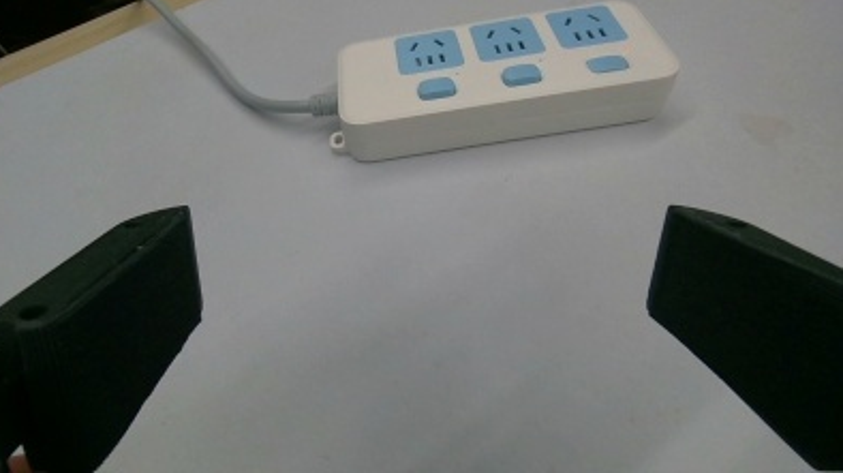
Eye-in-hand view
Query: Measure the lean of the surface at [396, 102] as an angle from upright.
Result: around 89 deg
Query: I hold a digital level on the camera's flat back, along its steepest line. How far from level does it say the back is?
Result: around 34 deg
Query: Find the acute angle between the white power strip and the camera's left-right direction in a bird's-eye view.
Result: around 7 deg
